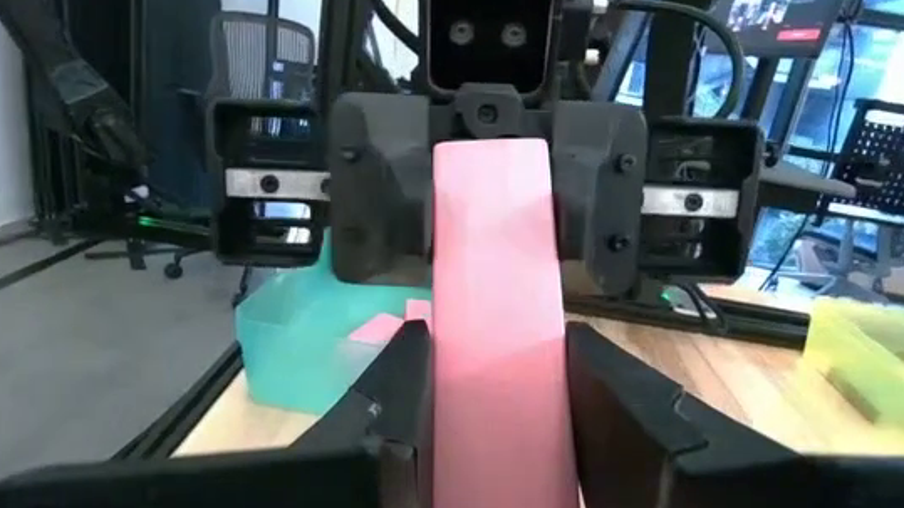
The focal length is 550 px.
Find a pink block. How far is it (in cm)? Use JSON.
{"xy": [503, 440], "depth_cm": 8.6}
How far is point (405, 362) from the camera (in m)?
0.08
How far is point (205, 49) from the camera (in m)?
2.45
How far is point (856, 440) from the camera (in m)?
0.46
